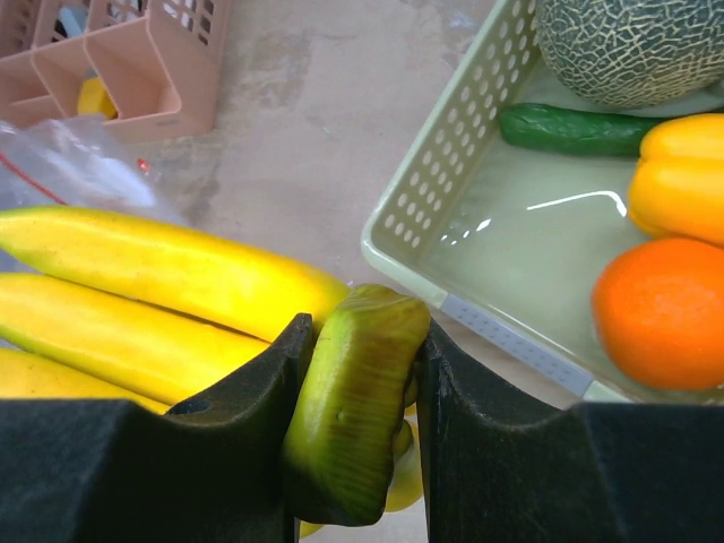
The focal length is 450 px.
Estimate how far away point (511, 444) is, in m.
0.05
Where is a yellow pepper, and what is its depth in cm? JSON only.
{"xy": [677, 186], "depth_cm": 22.3}
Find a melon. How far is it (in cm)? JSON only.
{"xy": [625, 53], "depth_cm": 21.4}
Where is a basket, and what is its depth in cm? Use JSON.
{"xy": [501, 232], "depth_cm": 31.2}
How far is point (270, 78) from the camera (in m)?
0.43
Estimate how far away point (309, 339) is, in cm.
12.4
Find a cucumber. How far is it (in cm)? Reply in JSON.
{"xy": [539, 127], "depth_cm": 28.7}
